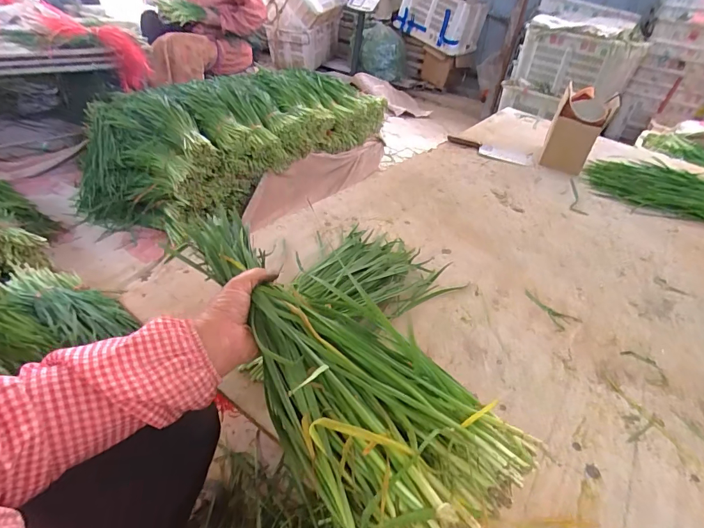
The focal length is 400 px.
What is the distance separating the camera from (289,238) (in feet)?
2.67

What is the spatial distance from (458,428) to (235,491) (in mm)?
628

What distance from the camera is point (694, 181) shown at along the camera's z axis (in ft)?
3.72

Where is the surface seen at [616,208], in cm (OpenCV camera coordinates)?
(73.2, -15.3, 109.7)

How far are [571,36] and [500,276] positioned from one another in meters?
2.07

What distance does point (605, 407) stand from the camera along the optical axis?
1.844ft

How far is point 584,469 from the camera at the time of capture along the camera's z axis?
484 millimetres

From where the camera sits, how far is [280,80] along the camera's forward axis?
154.7cm

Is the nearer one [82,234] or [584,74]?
[82,234]

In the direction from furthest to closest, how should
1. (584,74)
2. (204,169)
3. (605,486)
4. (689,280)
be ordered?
(584,74)
(204,169)
(689,280)
(605,486)

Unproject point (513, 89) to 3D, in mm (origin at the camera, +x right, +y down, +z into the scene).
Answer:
(1024, -1111, 2520)

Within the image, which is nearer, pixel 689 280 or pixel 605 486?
pixel 605 486

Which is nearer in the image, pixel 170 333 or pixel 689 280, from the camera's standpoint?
pixel 170 333

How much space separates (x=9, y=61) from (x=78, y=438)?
1.73m

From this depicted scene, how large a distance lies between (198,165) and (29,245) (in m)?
0.48

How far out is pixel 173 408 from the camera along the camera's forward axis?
32.9cm

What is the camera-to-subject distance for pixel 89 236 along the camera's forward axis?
4.205 feet

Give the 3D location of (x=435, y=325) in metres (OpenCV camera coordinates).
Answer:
(0.138, 0.103, 0.661)

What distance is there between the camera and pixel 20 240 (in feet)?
3.30

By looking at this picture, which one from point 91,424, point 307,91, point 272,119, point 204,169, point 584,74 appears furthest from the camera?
point 584,74

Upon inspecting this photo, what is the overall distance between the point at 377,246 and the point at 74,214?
1.21 meters

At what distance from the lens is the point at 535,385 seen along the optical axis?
0.58 meters

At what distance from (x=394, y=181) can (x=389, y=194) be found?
3.05 inches
